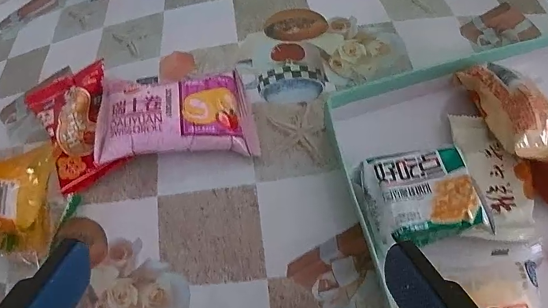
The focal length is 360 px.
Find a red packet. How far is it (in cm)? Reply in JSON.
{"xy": [66, 106], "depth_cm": 23.1}
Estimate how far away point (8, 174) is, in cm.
18.9
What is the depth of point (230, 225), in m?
0.213
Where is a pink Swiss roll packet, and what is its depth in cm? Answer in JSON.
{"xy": [200, 114], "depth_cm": 21.5}
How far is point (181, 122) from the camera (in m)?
0.213
